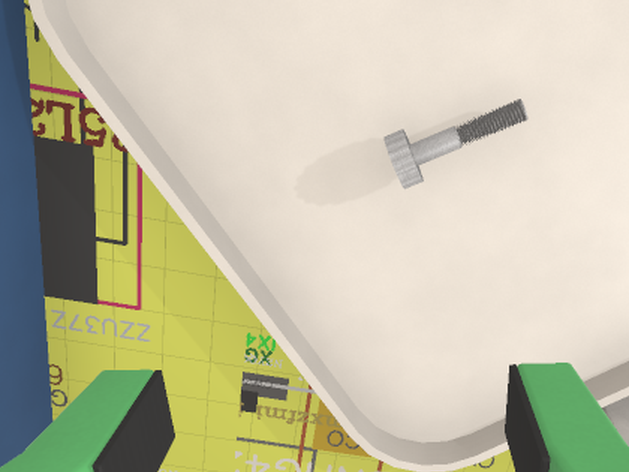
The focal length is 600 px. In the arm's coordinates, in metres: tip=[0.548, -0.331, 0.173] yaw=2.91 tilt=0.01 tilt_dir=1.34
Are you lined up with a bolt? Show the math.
Bolt: at (447, 141)
Where the gripper would land: (370, 153)
Gap right in the picture ~ 0.033 m
Gap up in the picture ~ 0.008 m
Picture right, in the arm's axes = (cos(yaw), sin(yaw)) = (cos(2.91), sin(2.91)) = (-0.973, 0.230)
Picture up, in the arm's axes = (-sin(yaw), cos(yaw)) = (-0.230, -0.973)
Move = gap right * picture right + gap up * picture up = 0.033 * (-0.973, 0.230) + 0.008 * (-0.230, -0.973) = (-0.034, 0.000) m
New position = tip + move = (0.548, -0.331) + (-0.034, 0.000) = (0.514, -0.331) m
Length of the move = sqrt((-0.034)**2 + 0.000**2) = 0.034 m
Lined up (within 0.02 m)? 0.034 >= 0.02, so no
